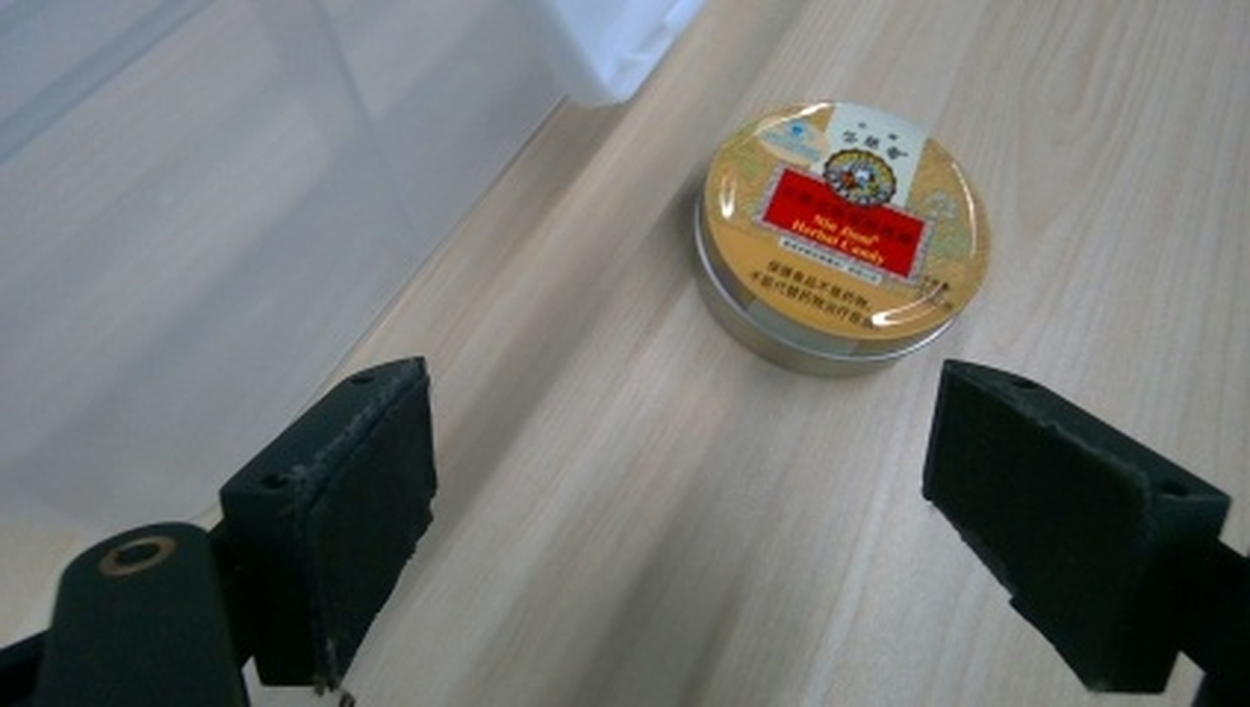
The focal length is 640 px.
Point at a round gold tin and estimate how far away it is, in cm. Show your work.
Location: (838, 237)
Opposite edges: (700, 248), (985, 226)
Span in pixels = sqrt((985 - 700)^2 + (248 - 226)^2) = 286 px
Actual span ≈ 7.0 cm
Depth = focal length * actual span / span in pixels = 640 * 7.0 / 286 = 15.7 cm
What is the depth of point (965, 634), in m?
0.141
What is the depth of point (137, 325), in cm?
15.8
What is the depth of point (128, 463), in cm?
14.5
